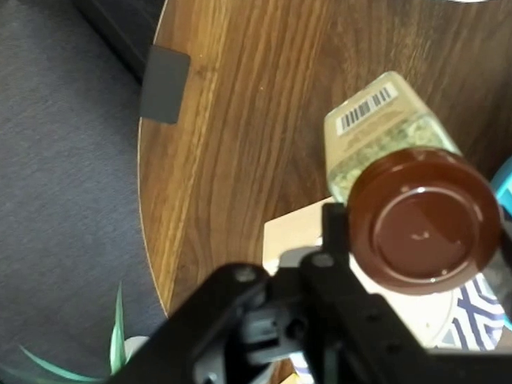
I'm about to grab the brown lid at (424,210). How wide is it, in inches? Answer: approximately 1.7 in
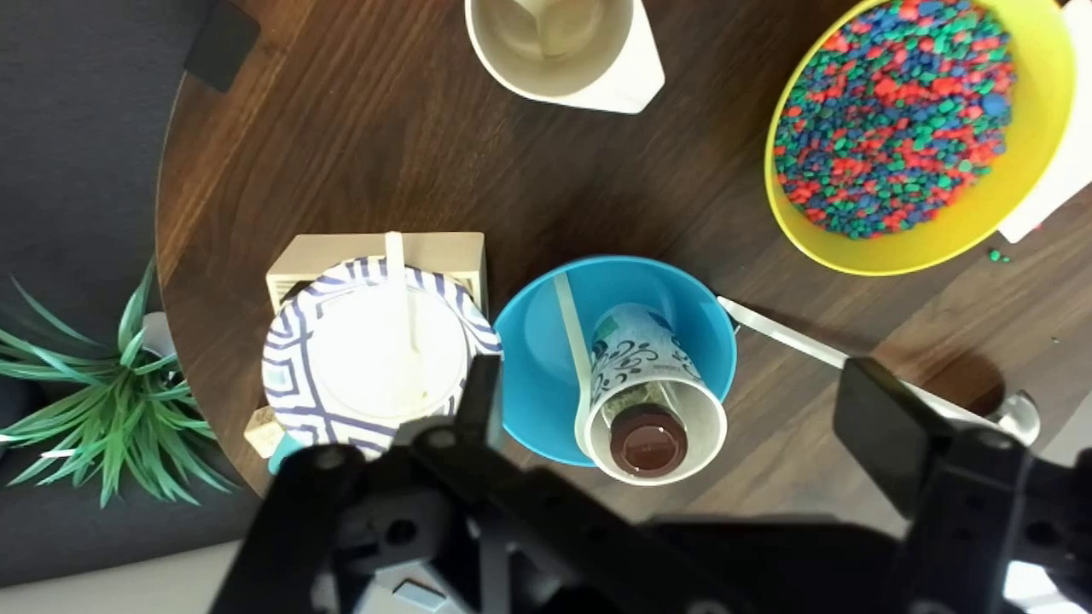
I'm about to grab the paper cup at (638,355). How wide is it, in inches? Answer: approximately 3.3 in
